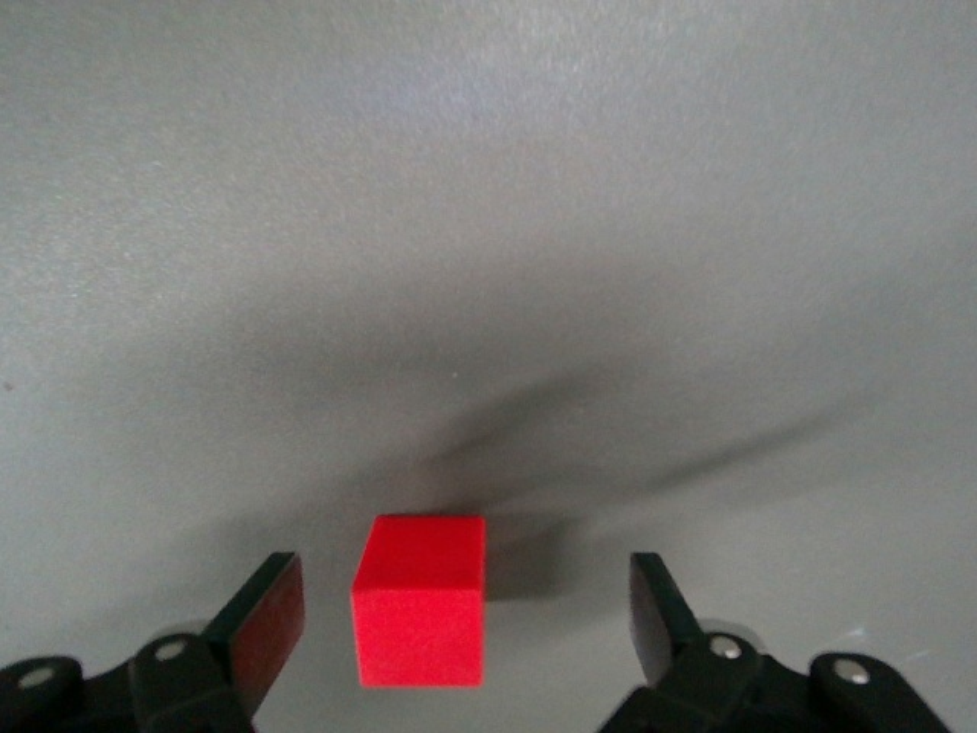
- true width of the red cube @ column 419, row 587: 0.03 m
